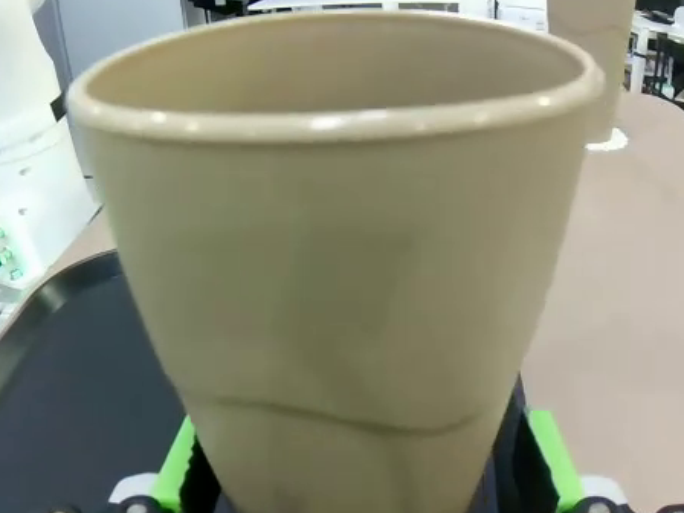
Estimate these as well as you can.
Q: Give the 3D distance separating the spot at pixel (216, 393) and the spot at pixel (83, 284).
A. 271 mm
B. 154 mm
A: A
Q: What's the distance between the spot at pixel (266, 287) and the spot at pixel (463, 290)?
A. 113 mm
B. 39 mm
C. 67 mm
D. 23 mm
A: D
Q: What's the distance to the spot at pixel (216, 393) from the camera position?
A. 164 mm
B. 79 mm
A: B
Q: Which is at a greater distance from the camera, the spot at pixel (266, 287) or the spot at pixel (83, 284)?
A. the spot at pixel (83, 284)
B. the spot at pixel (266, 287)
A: A
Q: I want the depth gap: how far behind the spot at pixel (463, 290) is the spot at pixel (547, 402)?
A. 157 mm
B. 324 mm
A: A
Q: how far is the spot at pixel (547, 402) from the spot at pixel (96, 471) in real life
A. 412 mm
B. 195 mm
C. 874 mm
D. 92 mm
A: B
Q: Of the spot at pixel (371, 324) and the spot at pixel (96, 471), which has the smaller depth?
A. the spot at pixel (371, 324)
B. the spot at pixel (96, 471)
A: A
